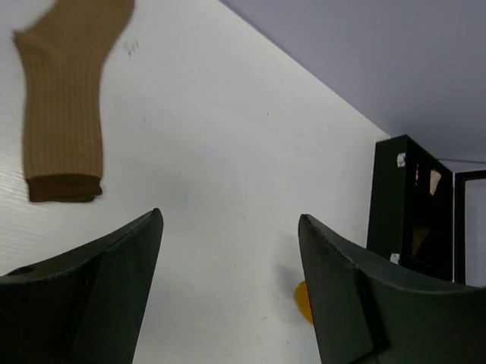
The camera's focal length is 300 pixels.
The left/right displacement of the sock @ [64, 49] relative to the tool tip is 20.8cm left.
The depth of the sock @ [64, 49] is 34.9cm.
